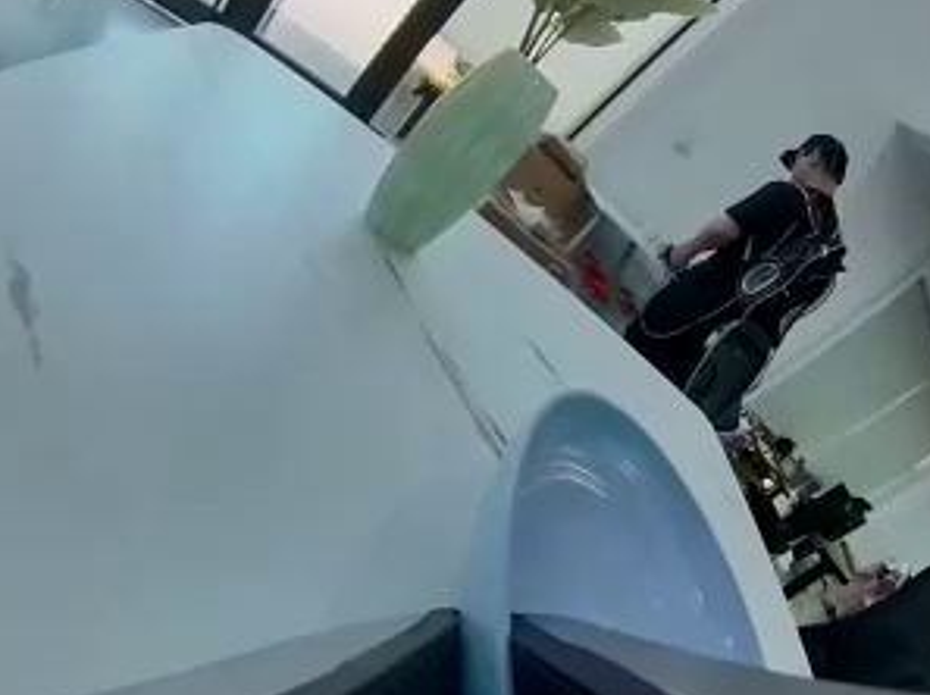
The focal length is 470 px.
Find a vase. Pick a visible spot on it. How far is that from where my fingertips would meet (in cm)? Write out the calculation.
Where the fingertips would meet: pixel (504, 602), depth ≈ 11.0 cm
Vase: pixel (471, 145), depth ≈ 22.5 cm
Ahead = object depth - fingertip depth = 22.5 - 11.0 = 11.5 cm
Right of the fingertips ≈ -0.8 cm
Down from the fingertips ≈ -17.6 cm
Total distance = √(ahead² + right² + down²) = √(11.5² + (-0.8)² + (-17.6)²) = 21.0 cm
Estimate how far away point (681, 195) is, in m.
2.281
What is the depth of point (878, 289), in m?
2.645
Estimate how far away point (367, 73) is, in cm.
209.0
